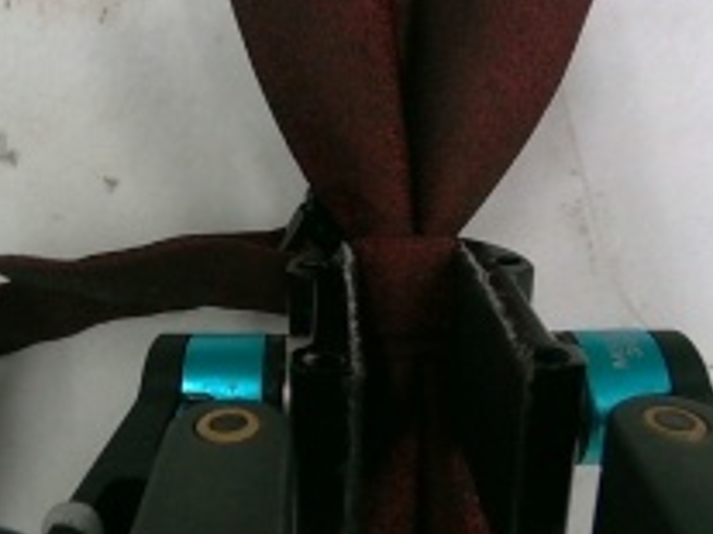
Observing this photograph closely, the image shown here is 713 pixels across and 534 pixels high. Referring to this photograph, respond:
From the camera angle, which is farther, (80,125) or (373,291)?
(80,125)

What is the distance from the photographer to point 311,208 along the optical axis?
10.0cm

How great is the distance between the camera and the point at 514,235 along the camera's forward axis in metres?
0.131

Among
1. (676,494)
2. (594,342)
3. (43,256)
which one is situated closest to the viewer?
(676,494)

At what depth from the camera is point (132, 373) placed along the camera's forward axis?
0.390 ft

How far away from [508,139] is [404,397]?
35 mm

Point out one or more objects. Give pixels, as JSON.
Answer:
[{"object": "dark red bow tie", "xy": [421, 74]}]

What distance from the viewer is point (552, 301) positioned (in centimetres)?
12.9

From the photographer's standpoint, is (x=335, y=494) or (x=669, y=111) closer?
(x=335, y=494)

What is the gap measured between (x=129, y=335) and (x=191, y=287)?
0.055ft

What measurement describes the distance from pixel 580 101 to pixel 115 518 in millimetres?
107

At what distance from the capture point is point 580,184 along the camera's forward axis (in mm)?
134

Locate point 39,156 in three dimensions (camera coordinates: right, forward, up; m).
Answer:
(-0.053, 0.123, 0.018)

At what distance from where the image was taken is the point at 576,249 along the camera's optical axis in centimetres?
13.1

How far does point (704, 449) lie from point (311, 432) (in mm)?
37

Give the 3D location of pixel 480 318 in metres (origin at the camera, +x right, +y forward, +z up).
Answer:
(0.014, 0.086, -0.006)

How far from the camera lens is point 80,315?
0.119m

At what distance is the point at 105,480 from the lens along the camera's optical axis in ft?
0.227
